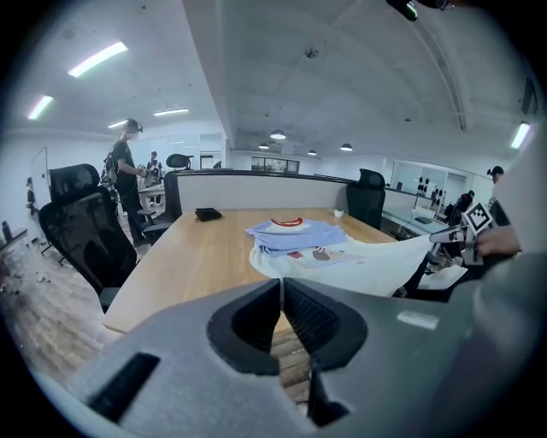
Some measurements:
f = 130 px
point-to-point distance the surface at 368,250–the surface at 255,115: 5.78 metres
the surface at 167,160–the surface at 313,220 distance: 1.36 metres
the surface at 326,110–the surface at 349,105 distance: 0.90 metres
the surface at 349,105 z-depth: 3.05 metres
the surface at 313,220 z distance from camera: 0.80 metres
the surface at 326,110 depth (from camera): 3.70 metres
camera depth of the surface at 368,250: 0.50 metres
